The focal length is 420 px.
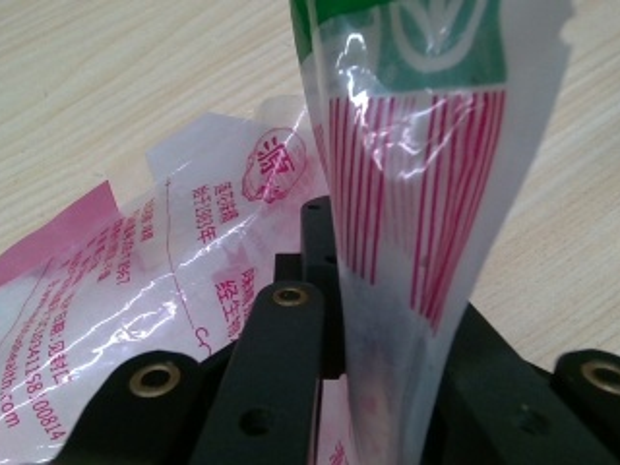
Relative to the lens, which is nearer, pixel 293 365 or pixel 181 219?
pixel 293 365

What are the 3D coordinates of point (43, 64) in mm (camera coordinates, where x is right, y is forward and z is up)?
(-131, 204, 82)

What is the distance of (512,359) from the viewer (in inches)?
2.39

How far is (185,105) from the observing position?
18.0 cm

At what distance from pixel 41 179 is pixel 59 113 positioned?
0.117ft

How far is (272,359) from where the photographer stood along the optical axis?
2.40 inches

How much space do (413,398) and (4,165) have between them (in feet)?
0.633

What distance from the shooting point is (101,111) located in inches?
7.29

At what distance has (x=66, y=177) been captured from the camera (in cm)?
17.1

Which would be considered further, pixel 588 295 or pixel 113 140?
pixel 113 140

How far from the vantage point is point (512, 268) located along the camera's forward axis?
133 mm

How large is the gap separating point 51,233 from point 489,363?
0.523 feet

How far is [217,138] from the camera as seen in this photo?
169 millimetres

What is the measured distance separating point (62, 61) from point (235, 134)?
108 mm

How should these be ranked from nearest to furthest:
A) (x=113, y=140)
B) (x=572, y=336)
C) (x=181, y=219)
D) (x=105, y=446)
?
(x=105, y=446) → (x=572, y=336) → (x=181, y=219) → (x=113, y=140)

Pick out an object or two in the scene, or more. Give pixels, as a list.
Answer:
- bag (411,175)

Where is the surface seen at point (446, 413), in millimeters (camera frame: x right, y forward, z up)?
(19, 59, -26)

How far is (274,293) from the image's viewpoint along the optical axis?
0.255 ft
